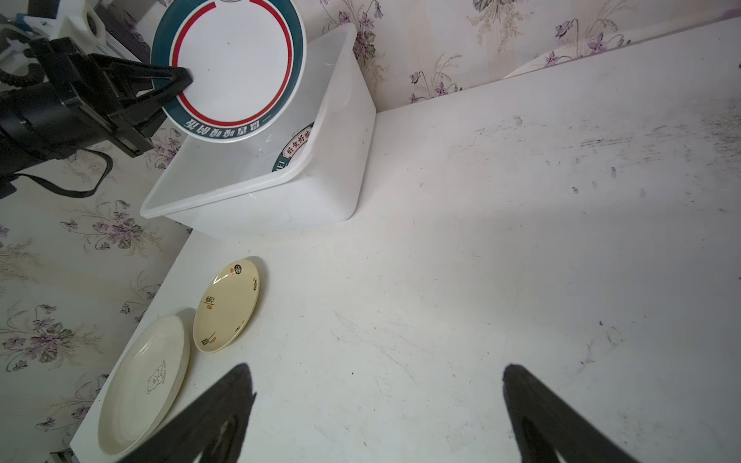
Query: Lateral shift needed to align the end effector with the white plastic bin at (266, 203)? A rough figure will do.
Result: Left: 16 cm.
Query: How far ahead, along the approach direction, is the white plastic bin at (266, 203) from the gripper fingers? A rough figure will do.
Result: 30 cm.
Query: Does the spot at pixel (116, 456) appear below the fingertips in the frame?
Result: Yes.
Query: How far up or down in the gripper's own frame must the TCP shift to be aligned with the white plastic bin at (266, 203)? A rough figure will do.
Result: Down: 5 cm.
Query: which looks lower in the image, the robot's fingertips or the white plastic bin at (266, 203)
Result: The robot's fingertips.
